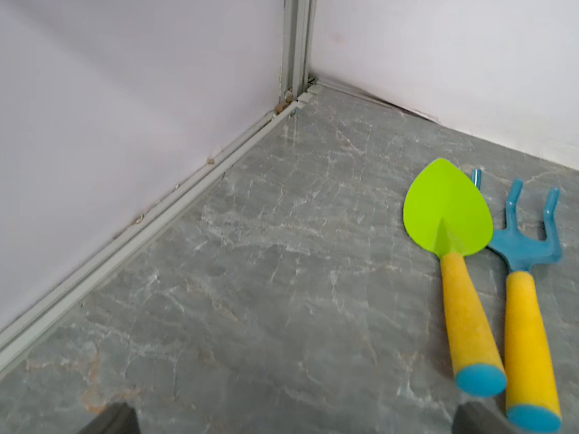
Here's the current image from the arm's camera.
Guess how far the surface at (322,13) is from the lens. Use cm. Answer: ~46.2 cm
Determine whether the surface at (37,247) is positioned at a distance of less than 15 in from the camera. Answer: yep
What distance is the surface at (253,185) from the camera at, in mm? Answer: ~329 mm
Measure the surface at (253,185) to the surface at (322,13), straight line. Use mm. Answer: ~270 mm
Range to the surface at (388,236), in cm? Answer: ~29.5 cm
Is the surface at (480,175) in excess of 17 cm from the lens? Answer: yep
